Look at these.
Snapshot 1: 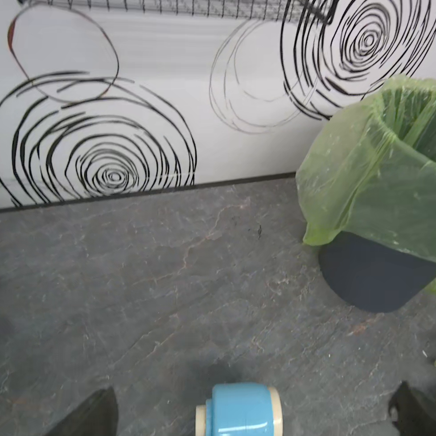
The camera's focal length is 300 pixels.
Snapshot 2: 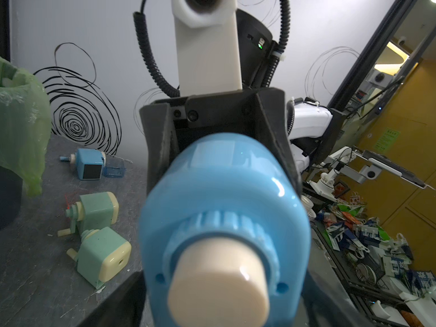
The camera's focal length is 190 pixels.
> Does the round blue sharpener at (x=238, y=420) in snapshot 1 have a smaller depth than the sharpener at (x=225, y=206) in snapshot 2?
No.
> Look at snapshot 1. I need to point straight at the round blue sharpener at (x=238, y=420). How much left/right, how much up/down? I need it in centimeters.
1.4 cm left, 17.4 cm down.
